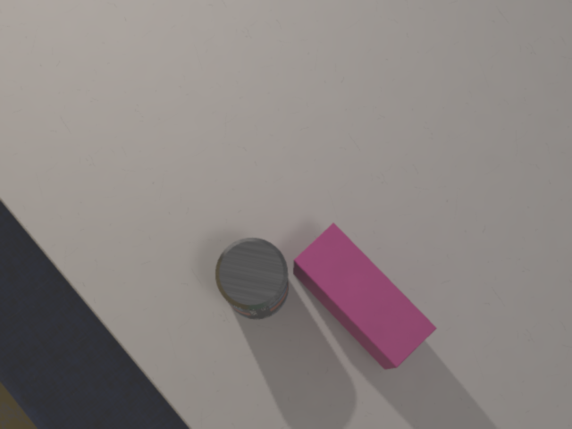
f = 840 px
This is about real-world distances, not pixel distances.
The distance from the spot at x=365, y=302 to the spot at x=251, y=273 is 4.2 inches.
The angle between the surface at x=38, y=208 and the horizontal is 0 degrees.
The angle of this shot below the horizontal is 79 degrees.
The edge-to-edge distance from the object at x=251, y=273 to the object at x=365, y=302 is 0.3 inches.
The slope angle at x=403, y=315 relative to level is 0 degrees.
